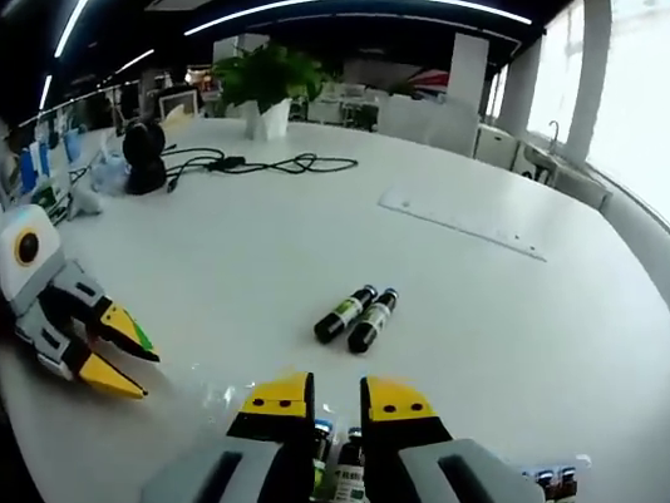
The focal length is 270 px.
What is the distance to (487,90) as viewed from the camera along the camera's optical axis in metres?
4.122

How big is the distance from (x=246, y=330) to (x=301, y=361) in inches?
2.19

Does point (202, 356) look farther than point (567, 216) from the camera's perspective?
No

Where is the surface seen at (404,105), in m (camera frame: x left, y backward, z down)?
(-0.330, -1.104, -0.701)

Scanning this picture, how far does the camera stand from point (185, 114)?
1.180m

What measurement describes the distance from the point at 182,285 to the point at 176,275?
21 mm

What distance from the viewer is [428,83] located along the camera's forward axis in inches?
170.97

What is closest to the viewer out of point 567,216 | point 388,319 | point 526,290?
point 388,319

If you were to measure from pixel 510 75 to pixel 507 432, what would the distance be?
610.1 cm

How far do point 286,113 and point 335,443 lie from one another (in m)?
0.882

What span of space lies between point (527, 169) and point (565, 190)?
998 millimetres

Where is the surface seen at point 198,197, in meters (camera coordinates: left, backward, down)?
(0.237, -0.409, -0.092)

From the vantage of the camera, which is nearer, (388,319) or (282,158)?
(388,319)

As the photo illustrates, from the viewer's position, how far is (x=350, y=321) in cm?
21.6

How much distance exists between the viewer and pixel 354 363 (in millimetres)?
192

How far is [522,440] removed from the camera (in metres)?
0.123

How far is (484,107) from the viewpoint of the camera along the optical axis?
430.6cm

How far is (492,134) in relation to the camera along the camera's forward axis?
2185 mm

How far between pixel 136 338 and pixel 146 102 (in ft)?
22.180

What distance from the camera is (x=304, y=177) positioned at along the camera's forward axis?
0.499 metres

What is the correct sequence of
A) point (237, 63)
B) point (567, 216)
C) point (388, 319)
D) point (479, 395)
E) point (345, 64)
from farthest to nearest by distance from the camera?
point (345, 64), point (237, 63), point (567, 216), point (388, 319), point (479, 395)

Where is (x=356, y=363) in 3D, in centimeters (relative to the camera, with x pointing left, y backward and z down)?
(-1.6, -19.2, 8.7)

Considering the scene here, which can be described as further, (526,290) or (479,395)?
(526,290)
